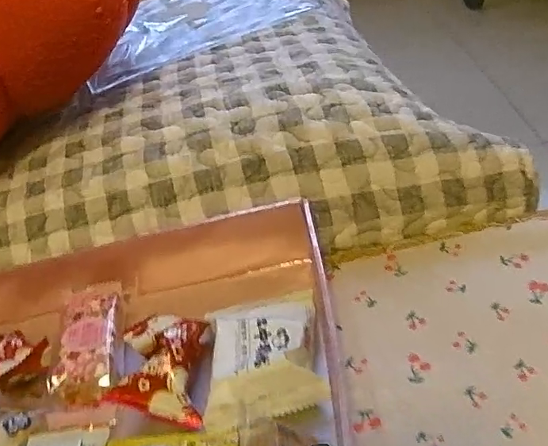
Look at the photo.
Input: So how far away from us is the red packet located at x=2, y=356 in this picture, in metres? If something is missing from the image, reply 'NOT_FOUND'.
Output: From the lens, the red packet located at x=2, y=356 is about 0.308 meters away.
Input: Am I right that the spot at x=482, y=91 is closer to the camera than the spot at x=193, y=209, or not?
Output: nope
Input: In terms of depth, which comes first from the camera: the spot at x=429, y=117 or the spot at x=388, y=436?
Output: In the depth comparison of the spot at x=429, y=117 and the spot at x=388, y=436, the closer one is the spot at x=388, y=436.
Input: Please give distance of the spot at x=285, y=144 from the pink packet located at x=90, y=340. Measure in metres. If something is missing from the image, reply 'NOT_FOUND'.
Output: The spot at x=285, y=144 and the pink packet located at x=90, y=340 are 0.169 meters apart.
